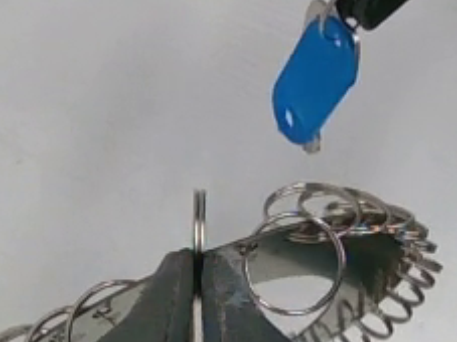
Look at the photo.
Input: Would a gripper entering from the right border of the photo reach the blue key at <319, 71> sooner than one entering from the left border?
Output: yes
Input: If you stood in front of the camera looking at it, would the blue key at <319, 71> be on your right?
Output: no
